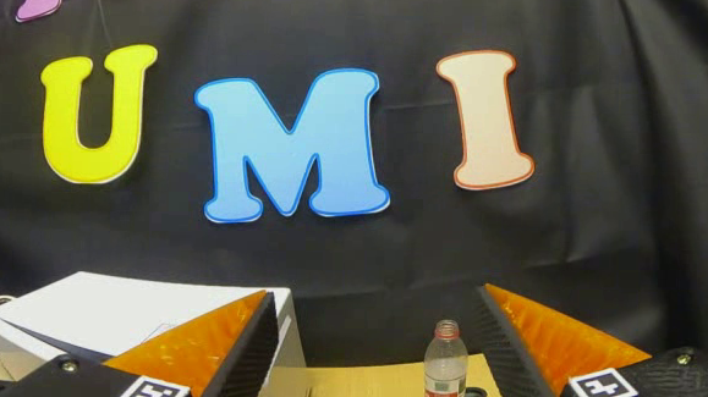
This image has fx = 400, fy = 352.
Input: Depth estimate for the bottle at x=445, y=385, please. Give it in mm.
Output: 496
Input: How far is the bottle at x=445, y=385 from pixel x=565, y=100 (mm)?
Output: 640
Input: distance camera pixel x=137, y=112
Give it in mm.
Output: 670
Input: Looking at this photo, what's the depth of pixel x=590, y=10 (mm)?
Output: 652
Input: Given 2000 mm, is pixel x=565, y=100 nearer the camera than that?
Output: Yes
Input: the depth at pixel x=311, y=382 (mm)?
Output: 650
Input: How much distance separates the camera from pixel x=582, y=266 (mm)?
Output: 714
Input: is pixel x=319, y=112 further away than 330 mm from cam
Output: Yes
